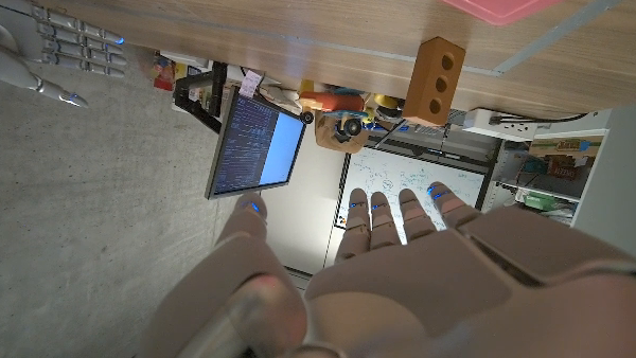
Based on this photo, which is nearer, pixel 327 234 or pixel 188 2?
pixel 188 2

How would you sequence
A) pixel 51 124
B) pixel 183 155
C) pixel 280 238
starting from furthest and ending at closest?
pixel 280 238 > pixel 183 155 > pixel 51 124

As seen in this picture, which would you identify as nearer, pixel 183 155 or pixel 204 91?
pixel 204 91

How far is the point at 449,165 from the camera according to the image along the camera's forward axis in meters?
1.990

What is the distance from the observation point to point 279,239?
8.668 ft

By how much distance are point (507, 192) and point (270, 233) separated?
7.594 ft

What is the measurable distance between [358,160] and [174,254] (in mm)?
1582

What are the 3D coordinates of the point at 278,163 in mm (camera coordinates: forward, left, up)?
(1214, 201, 70)

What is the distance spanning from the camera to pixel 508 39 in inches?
11.05

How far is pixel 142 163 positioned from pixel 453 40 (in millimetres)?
1444

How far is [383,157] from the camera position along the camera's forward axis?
2.110 m

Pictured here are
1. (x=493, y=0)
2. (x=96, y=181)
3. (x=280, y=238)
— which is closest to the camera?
(x=493, y=0)

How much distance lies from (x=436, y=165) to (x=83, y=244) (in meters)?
2.283

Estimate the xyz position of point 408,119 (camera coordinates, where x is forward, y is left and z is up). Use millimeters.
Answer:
(353, -138, 83)

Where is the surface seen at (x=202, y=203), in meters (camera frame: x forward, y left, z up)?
(1.790, 0.856, -0.175)

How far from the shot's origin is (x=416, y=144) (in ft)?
6.901

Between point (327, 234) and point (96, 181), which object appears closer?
point (96, 181)

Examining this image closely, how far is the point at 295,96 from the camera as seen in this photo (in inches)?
46.40

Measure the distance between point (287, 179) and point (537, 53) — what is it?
1.205 m

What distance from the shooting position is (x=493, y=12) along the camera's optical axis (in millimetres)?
157

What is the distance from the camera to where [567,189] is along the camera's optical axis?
1.648 meters

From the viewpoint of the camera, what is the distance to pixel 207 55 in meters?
0.732

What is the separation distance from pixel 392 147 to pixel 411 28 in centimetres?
190.7
